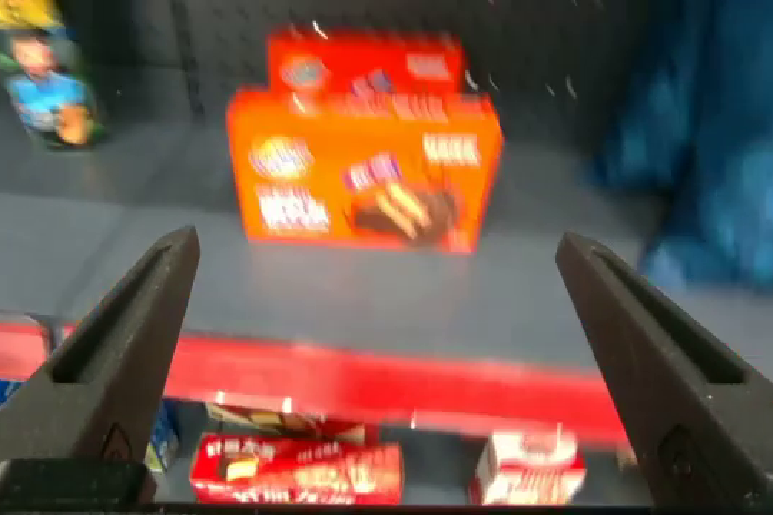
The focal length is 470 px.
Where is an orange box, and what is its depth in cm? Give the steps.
Position in the image: (365, 172)
Opposite edges: (234, 168), (494, 173)
Size in pixels = √((494 - 234)² + (173 - 168)²) = 260 px
Real size ≈ 17.8 cm
Depth = focal length × real size / size in pixels = 470 × 17.8 / 260 = 32.2 cm
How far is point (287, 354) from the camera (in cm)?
29.1
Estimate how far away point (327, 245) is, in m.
0.36
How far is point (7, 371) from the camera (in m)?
0.31
